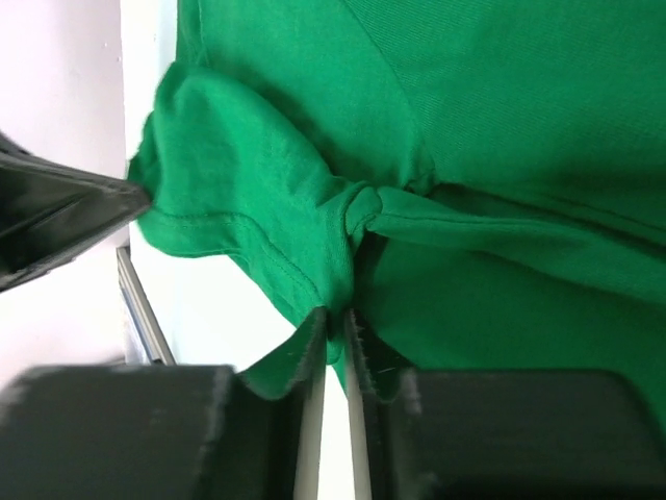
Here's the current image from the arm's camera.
How far apart, point to point, are the spot at pixel [573, 111] and the spot at pixel [213, 198]?
A: 30.2cm
B: 85.6cm
C: 50.8cm
D: 17.9cm
D: 17.9cm
Please report the distance between the lens and the spot at pixel [160, 175].
A: 95.8cm
B: 60.0cm
C: 23.6cm
D: 37.6cm
C: 23.6cm
Check which of the spot at pixel [213, 198] and the spot at pixel [572, 303] is farther from the camera.
A: the spot at pixel [213, 198]
B: the spot at pixel [572, 303]
A: the spot at pixel [213, 198]
Which has the larger depth value, the spot at pixel [298, 89] or the spot at pixel [573, 111]?
A: the spot at pixel [573, 111]
B: the spot at pixel [298, 89]
B: the spot at pixel [298, 89]
camera to the spot at pixel [625, 234] distance pls
A: 8.7cm
B: 12.5cm
A: 8.7cm
